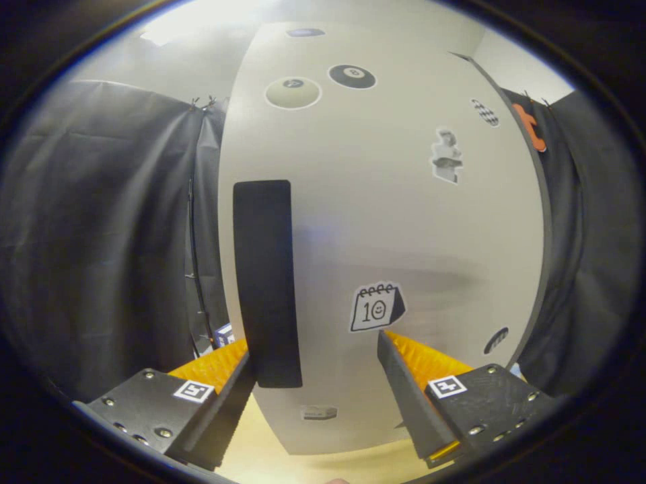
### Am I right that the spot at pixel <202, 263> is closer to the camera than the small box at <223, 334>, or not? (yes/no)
no

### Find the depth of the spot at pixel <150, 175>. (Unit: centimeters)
about 62 centimeters

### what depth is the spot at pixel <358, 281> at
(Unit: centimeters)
about 14 centimeters

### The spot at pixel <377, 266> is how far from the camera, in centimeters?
about 14 centimeters

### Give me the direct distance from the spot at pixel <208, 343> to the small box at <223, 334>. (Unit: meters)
about 0.45 meters

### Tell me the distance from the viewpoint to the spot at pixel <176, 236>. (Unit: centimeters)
about 75 centimeters

